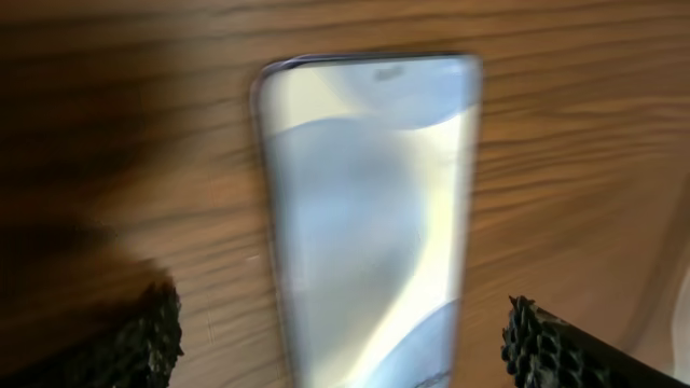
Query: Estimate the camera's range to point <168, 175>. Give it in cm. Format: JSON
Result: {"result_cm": 8.7}
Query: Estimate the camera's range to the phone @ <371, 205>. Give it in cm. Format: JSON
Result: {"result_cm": 12.3}
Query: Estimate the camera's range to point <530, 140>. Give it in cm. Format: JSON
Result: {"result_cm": 16.3}
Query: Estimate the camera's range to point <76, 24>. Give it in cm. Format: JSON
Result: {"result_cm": 7.0}
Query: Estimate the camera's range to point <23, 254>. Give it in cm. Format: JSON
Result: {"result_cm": 7.7}
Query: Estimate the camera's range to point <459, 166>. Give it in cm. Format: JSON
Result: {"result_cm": 14.0}
